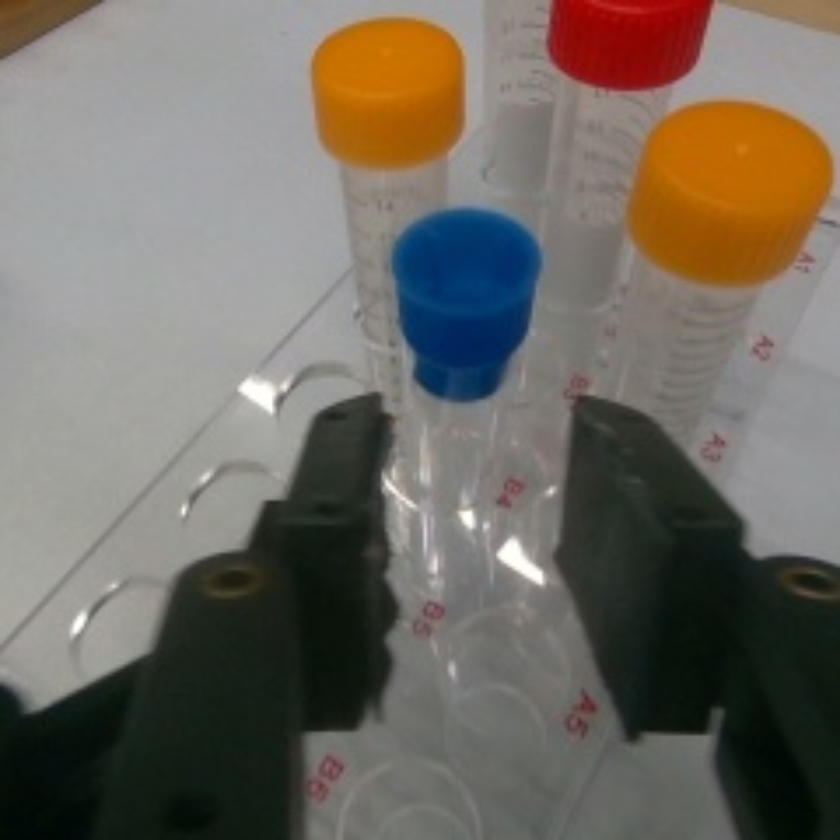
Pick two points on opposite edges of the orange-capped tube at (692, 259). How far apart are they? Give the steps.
Real size ≈ 3.7 cm
Edge pixels: (622, 400), (768, 108)
Size in pixels = sqrt((768 - 622)^2 + (400 - 108)^2) = 326 px
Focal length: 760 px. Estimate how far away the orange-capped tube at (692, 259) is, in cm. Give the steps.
Depth = focal length * real size / size in pixels = 760 * 3.7 / 326 = 8.6 cm
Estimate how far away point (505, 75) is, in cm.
14.3
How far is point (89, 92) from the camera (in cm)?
32.3
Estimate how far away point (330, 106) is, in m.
0.100
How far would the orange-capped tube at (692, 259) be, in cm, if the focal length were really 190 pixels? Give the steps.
Depth = focal length * real size / size in pixels = 190 * 3.7 / 326 = 2.2 cm
